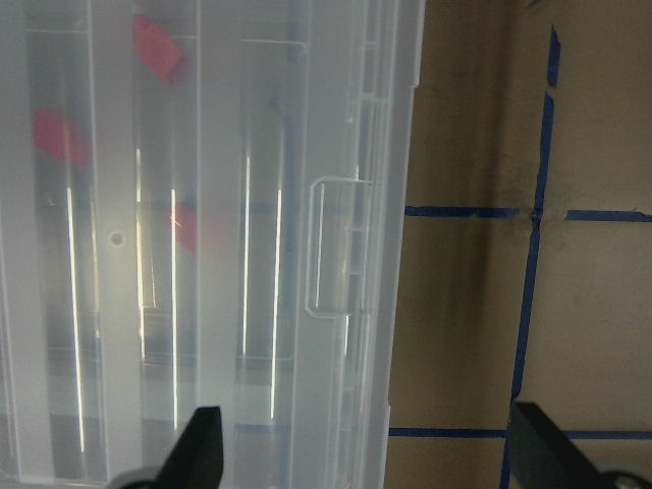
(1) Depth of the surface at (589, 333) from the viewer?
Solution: The surface at (589, 333) is at a depth of 48.1 cm.
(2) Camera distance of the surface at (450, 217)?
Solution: The distance between the camera and the surface at (450, 217) comes out to 45.9 cm.
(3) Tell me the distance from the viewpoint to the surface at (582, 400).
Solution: Measured from the camera, the surface at (582, 400) is 49.6 cm away.
